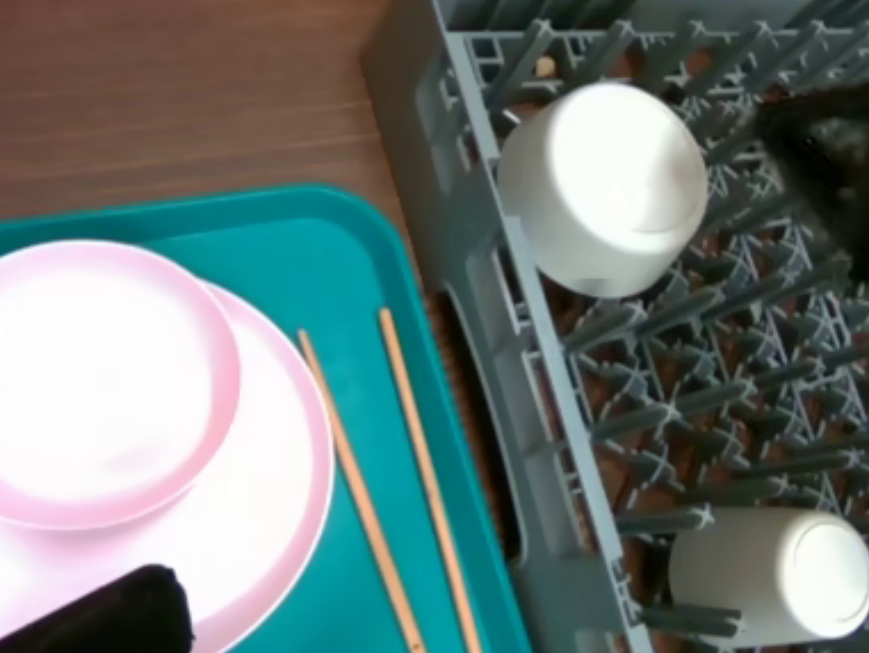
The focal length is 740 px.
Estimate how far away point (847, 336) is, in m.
0.527
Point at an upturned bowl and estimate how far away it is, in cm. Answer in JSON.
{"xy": [71, 377], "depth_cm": 33.6}
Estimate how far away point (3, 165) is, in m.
0.354
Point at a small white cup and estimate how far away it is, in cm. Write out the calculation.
Pixel: (774, 576)
Edges: (770, 508), (770, 645)
Span in the image = 645 - 508 = 137 px
Physical span ~ 6.3 cm
Depth = focal length * physical span / span in the image = 740 * 6.3 / 137 = 34.0 cm
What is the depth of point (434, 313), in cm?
42.0
